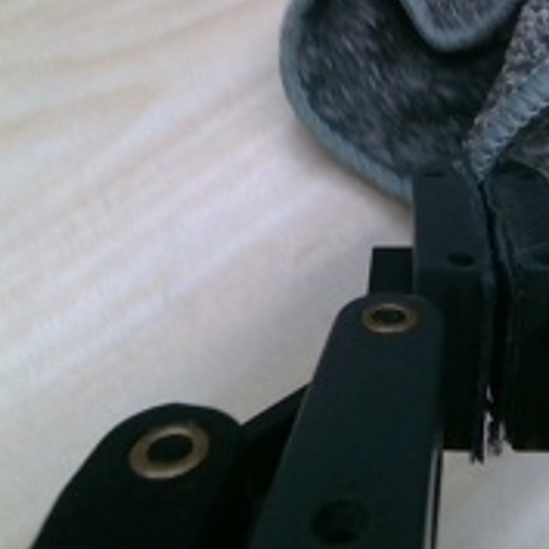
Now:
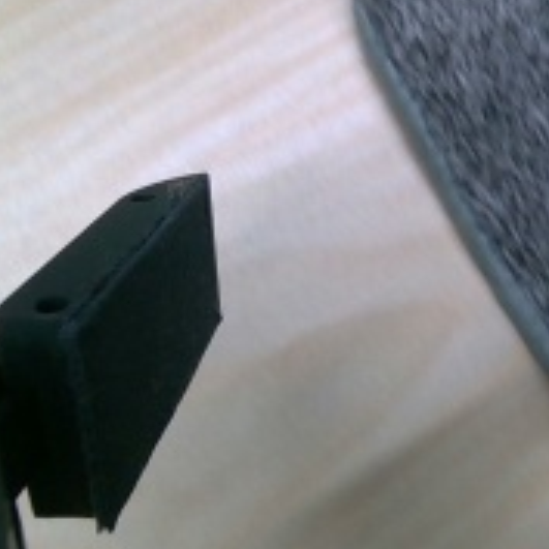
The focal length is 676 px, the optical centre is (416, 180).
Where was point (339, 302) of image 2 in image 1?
[61, 93]
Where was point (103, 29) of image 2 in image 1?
out of view
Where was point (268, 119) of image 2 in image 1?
out of view
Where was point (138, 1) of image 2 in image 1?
out of view
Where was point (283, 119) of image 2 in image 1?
out of view
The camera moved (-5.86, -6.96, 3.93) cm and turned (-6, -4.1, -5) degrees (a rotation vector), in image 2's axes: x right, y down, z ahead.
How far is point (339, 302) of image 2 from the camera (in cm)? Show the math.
In image 1: (61, 93)
Lens distortion: small
Corrected for the turn = (61, 93) rotated by (6, 4.1, 5) degrees = (126, -4)
Parallax in y = -4 − 302 = -306 px
Pixels from centre = -4 − 180 = -184 px
Depth = (focal length × move down − pixels from centre × move ahead) ÷ parallax = (676 × (-6.96) − (-184) × 3.93) ÷ (-306) = (-4704.96 − (-723.12)) ÷ (-306) = -3981.84 ÷ (-306) = 13.0 cm
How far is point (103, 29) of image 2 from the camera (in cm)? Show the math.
In image 1: out of view, so can't triangulate
Depth by eye ≈ 15.1 cm
